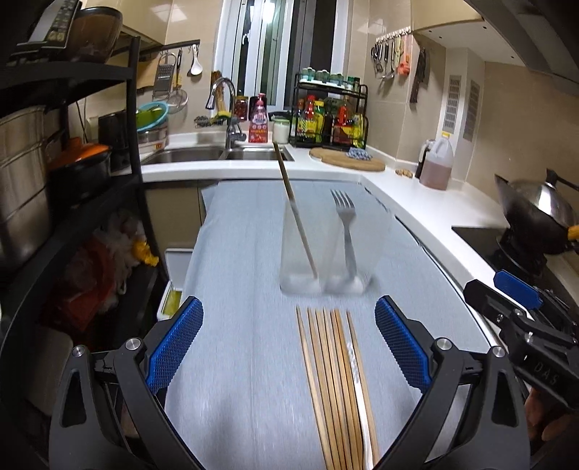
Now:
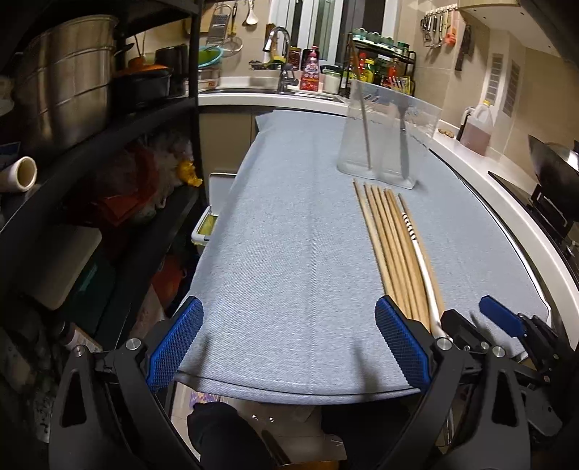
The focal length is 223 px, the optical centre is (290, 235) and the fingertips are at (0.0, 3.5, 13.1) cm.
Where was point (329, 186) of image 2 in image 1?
[271, 324]
